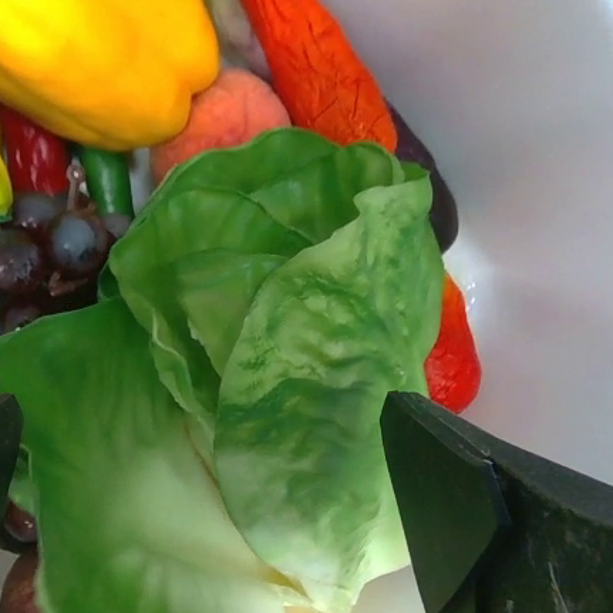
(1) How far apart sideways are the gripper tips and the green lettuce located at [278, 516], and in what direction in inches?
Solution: 0.8 in right
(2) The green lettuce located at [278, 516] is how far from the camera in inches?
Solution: 6.6 in
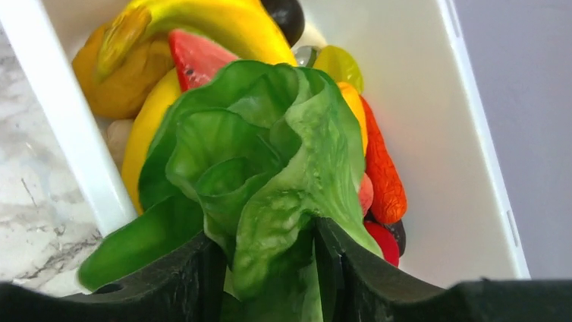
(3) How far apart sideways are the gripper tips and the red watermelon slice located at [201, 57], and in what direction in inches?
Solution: 1.8 in left
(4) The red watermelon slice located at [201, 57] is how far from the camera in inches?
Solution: 8.1 in
